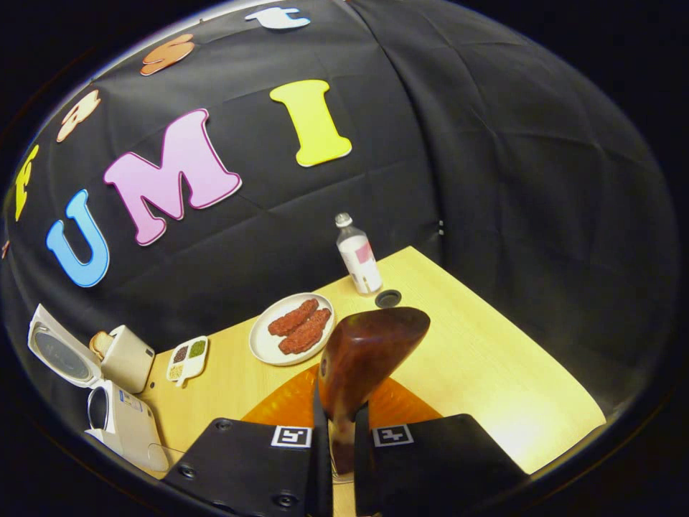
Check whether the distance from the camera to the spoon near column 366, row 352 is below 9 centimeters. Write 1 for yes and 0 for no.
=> 1
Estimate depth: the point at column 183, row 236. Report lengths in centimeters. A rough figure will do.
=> 53 centimeters
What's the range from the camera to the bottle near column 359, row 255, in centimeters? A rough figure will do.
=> 46 centimeters
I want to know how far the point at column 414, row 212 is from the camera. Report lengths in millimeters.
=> 798 millimeters
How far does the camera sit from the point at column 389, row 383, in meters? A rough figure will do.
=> 0.11 meters
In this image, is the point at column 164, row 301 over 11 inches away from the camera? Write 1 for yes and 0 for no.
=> 1
